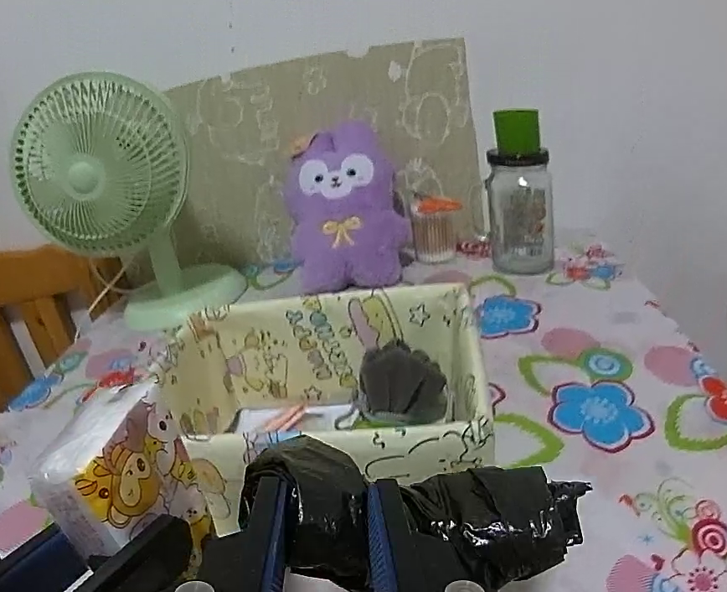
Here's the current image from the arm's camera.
Of the spot at pixel (675, 148) and the spot at pixel (647, 333), the one sitting further away is the spot at pixel (675, 148).
The front-to-back separation from the spot at pixel (518, 366) back to the spot at pixel (627, 54) is 17.6 cm.
The image puts the spot at pixel (311, 201) at a depth of 60.6 cm.
In the real scene, the spot at pixel (198, 444) and the spot at pixel (311, 201) are separated by 42.7 cm, point to point.
